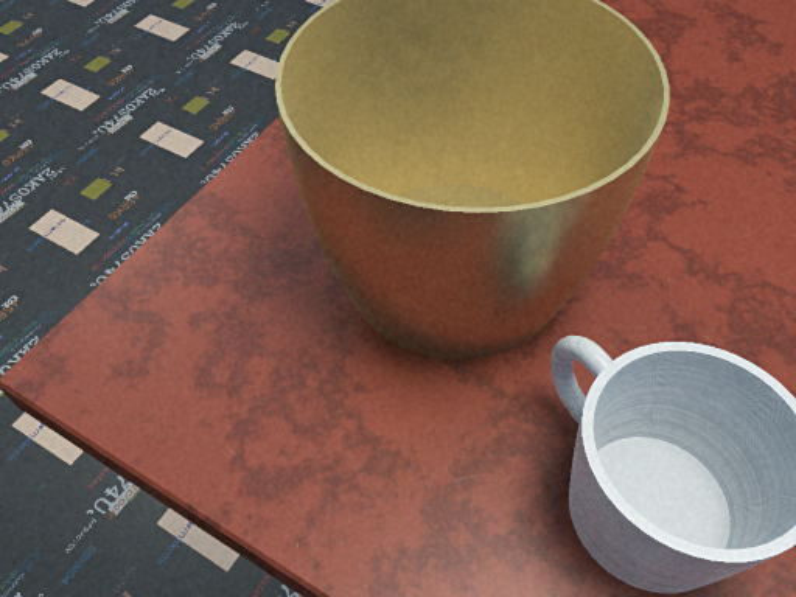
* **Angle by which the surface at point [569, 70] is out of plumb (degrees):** 5 deg
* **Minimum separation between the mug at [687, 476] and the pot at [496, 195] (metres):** 0.017 metres
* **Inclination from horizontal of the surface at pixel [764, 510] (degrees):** 84 deg
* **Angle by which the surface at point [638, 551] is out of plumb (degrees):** 5 deg
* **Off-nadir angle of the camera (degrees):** 37 deg
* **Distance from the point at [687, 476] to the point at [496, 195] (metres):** 0.190 metres
